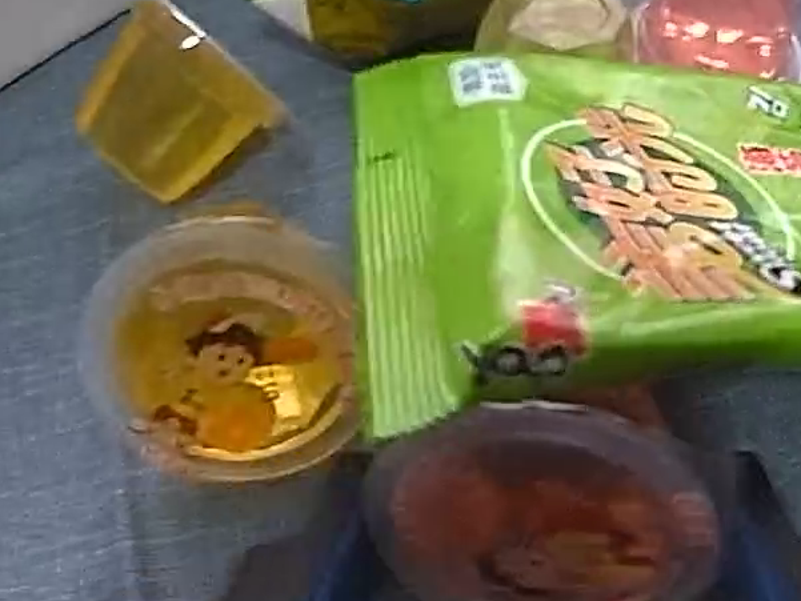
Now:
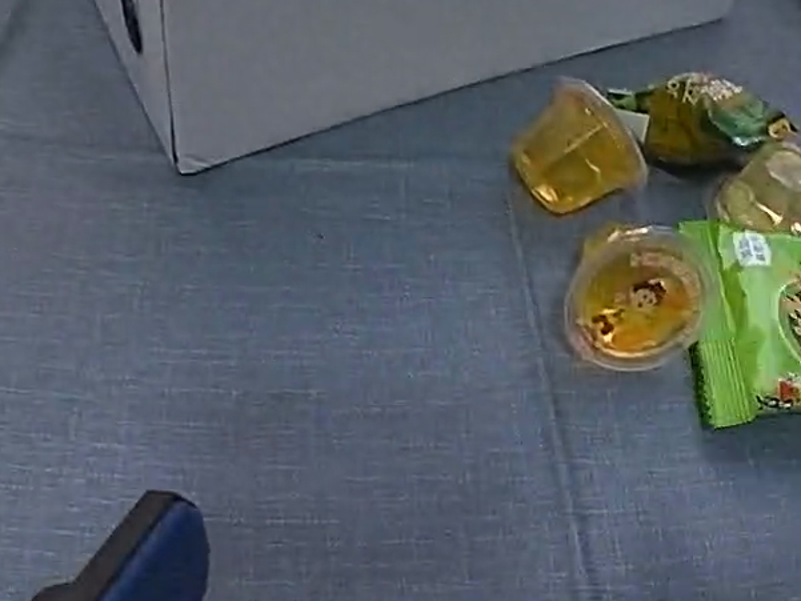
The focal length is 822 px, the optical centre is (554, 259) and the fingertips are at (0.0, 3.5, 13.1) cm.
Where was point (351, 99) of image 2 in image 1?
out of view
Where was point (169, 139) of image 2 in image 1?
out of view
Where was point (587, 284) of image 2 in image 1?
[109, 357]
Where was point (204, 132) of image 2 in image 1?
out of view
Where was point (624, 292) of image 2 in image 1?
[178, 358]
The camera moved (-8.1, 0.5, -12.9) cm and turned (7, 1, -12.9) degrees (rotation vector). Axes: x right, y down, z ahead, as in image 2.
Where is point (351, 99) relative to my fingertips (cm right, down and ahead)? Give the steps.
Match in image 1: out of view, so can't triangulate
Depth ~ 28.6 cm
Right of the camera ~ -7.3 cm
Down from the camera ~ -5.8 cm
Offset = (right, down, depth) - fingertips = (-7.3, -5.8, 28.6) - (0.0, 3.5, 13.1) = (-7.3, -9.3, 15.5) cm
Between the fingers? no
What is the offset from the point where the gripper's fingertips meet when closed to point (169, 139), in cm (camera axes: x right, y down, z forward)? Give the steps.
Match in image 1: out of view, so can't triangulate
Depth ~ 25.0 cm
Right of the camera ~ -12.8 cm
Down from the camera ~ -4.0 cm
Offset = (right, down, depth) - fingertips = (-12.8, -4.0, 25.0) - (0.0, 3.5, 13.1) = (-12.8, -7.5, 11.9) cm
Between the fingers? no
